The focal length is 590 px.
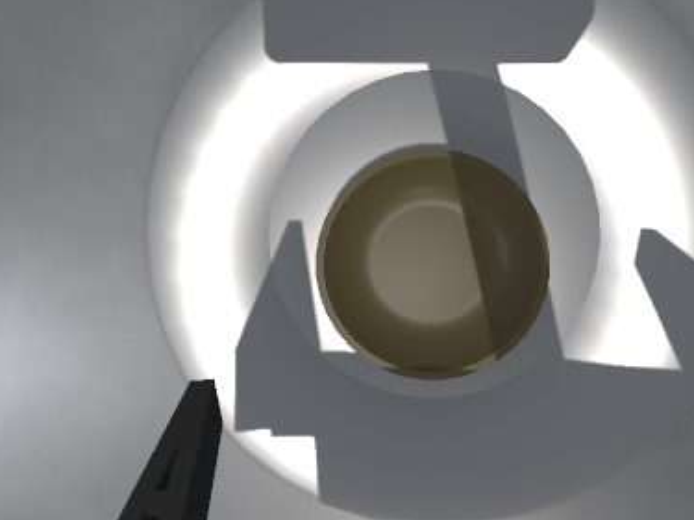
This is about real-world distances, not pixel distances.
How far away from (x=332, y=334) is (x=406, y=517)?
75mm

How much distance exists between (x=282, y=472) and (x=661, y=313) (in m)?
0.153

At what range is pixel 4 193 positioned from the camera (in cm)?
24.8

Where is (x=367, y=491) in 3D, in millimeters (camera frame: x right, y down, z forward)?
(8, 89, 229)

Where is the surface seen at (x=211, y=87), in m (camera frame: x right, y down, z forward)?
(-0.050, -0.064, 0.222)

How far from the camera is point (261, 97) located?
22.4 cm

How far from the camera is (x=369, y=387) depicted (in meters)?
0.236

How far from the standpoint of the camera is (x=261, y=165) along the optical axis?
230mm

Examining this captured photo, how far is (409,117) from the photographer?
22.5 centimetres

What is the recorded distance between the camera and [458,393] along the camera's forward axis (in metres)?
0.233

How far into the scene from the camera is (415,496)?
22.8cm

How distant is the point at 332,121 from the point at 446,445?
13.2cm

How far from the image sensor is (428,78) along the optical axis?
22.3 centimetres
